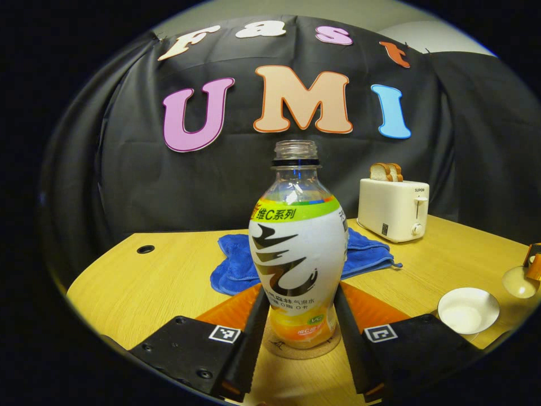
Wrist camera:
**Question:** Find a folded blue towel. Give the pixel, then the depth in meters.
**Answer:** column 371, row 256, 0.268 meters

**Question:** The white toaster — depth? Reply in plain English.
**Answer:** About 0.354 meters.

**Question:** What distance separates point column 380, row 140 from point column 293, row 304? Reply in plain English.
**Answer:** It's about 0.696 meters.

